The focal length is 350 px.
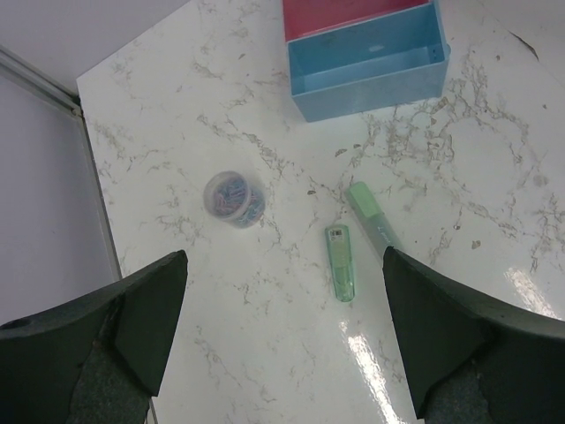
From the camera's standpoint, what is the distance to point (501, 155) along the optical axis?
37.1cm

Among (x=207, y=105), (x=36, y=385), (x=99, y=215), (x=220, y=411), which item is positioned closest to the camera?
(x=36, y=385)

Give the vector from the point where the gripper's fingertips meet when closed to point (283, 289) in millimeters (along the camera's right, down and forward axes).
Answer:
(-3, 71, 258)

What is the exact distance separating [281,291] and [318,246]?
69 mm

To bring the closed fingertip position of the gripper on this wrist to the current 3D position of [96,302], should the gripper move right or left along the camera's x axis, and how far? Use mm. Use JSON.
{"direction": "left", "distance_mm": 48}

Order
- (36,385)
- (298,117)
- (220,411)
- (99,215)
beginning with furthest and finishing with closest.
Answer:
(99,215), (298,117), (220,411), (36,385)

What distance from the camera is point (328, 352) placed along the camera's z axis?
37.4cm

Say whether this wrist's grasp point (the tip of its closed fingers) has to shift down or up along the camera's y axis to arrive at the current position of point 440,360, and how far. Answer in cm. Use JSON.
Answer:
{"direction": "down", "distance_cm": 2.1}

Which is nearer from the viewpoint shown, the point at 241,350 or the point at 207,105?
the point at 241,350

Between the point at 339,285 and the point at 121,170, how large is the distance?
0.381m

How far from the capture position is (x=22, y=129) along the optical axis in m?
0.517

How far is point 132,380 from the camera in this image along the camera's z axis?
3.84 inches

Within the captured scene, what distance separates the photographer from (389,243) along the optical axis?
37.2 centimetres

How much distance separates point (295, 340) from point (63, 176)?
1.479 feet

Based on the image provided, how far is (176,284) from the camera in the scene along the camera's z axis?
0.134 m

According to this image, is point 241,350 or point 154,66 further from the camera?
point 154,66

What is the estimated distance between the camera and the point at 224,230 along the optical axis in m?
0.451

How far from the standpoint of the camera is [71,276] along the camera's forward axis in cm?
47.1

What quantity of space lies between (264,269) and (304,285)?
2.10 inches

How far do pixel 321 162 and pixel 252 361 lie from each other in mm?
252

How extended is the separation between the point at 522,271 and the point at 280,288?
25.3 centimetres

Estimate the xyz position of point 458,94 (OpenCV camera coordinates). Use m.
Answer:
(0.200, -0.139, 0.402)

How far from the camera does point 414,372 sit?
0.367 ft

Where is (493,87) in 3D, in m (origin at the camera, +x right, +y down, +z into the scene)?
(0.236, -0.144, 0.392)

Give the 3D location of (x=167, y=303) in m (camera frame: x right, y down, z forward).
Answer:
(-0.044, 0.033, 0.125)

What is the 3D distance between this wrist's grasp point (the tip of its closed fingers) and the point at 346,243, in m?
0.248
